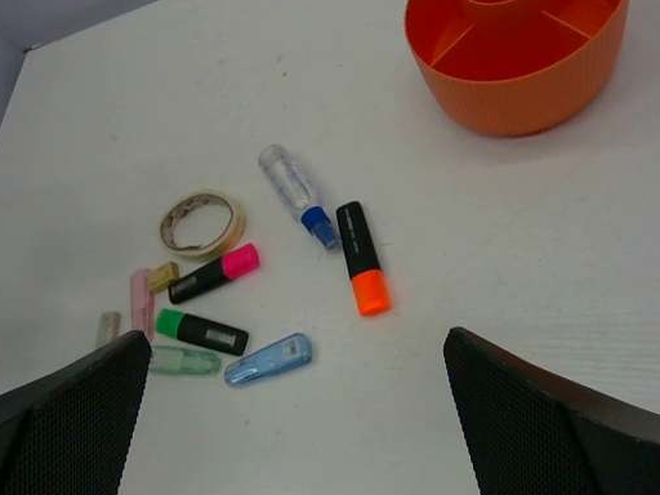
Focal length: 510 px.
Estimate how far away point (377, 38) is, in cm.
52.2
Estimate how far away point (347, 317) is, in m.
0.427
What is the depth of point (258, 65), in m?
0.594
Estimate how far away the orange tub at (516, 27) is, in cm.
35.0
